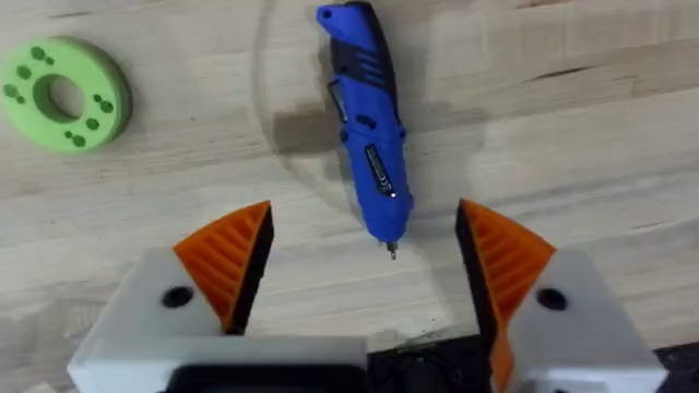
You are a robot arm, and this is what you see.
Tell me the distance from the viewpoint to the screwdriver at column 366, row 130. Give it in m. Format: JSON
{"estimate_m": 0.319}
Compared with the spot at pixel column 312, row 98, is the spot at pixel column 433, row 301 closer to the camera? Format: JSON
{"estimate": false}
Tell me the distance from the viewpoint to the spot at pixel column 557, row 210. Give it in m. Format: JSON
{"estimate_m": 0.404}
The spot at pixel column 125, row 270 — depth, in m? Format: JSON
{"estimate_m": 0.390}
